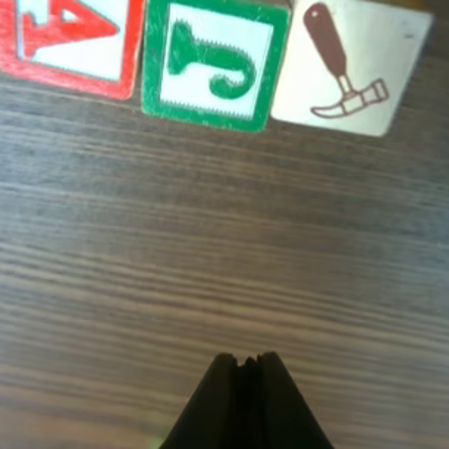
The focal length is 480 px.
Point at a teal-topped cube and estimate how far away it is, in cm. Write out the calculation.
Location: (217, 11)
Opposite edges: (146, 32), (281, 59)
Span in pixels = sqrt((281 - 146)**2 + (59 - 32)**2) = 138 px
Real span ~ 2.9 cm
Distance from the camera = focal length * real span / span in pixels = 480 * 2.9 / 138 = 10.1 cm
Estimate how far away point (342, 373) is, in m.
0.230
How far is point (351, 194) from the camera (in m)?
0.164
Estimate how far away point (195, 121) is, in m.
0.112
